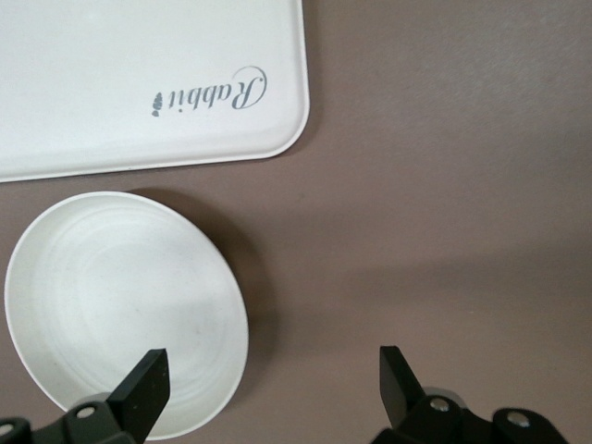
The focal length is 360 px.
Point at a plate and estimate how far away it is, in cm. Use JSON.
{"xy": [114, 277], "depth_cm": 28.4}
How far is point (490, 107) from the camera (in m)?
0.224
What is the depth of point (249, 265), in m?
0.267
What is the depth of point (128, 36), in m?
0.248
